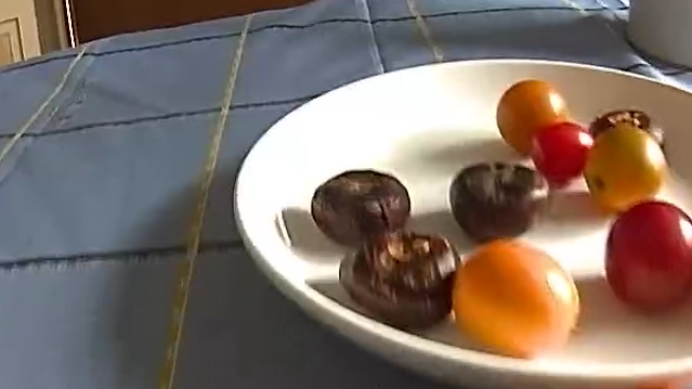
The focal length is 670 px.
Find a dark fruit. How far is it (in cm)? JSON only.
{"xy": [360, 206], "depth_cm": 26.3}
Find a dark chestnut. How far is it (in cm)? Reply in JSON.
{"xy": [498, 202], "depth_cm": 25.8}
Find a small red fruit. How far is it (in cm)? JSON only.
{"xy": [654, 241], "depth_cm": 20.9}
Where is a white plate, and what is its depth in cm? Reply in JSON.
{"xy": [420, 122], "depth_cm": 35.6}
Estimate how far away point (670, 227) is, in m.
0.209
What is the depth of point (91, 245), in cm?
31.5
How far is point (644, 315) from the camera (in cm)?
22.4
